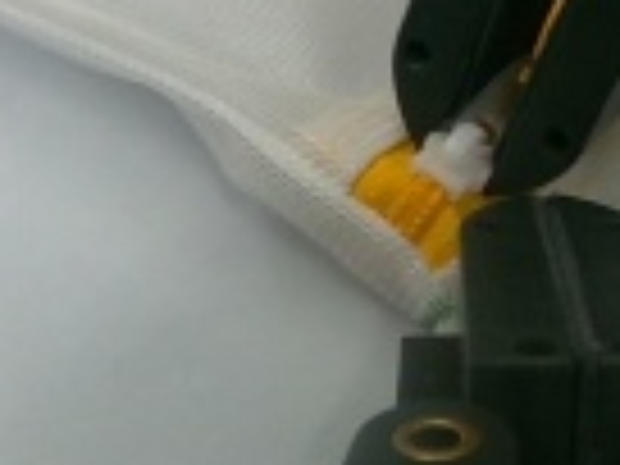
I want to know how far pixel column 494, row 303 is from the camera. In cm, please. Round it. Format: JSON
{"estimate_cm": 7}
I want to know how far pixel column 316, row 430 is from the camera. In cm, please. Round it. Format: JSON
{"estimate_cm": 11}
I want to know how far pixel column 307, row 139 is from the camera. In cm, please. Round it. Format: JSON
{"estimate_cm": 12}
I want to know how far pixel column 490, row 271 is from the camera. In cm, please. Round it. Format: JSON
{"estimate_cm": 8}
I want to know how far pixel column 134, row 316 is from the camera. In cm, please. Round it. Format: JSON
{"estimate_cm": 12}
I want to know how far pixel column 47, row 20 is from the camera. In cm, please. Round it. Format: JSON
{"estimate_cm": 14}
